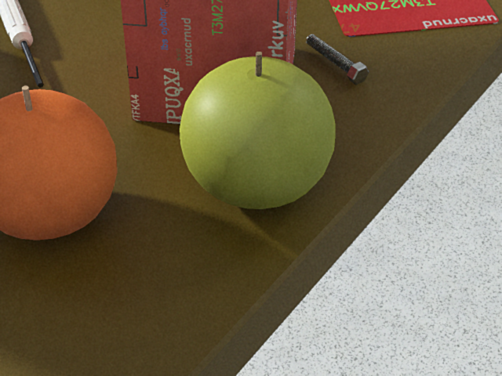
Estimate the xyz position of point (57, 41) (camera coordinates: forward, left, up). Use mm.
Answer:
(493, 101, 77)

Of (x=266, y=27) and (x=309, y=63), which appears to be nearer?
(x=266, y=27)

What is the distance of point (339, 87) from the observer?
466 mm

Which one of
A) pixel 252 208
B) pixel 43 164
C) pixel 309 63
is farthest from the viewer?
pixel 309 63

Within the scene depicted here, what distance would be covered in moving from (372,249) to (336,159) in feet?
3.517

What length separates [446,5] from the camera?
0.521m

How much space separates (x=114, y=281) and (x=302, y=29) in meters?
0.197

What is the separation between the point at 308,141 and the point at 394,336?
1031 mm

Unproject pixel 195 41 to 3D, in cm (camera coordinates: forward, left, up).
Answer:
(41.0, 2.4, 6.4)

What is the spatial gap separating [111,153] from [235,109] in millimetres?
53

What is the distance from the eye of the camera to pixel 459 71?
0.476 meters

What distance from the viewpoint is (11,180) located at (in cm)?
34.9

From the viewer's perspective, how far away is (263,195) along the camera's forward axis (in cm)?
37.3

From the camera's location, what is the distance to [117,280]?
0.371 meters

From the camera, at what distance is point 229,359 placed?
35.9cm

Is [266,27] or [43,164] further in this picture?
[266,27]

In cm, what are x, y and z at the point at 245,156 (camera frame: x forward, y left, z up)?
(36.2, 0.2, 1.2)

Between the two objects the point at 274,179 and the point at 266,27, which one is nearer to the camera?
the point at 274,179

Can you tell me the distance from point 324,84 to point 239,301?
0.146 meters

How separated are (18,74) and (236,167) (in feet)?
0.529

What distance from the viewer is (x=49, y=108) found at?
36.1 cm

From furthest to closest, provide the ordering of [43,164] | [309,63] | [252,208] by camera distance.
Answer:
[309,63] → [252,208] → [43,164]

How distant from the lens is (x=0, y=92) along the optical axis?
461 mm
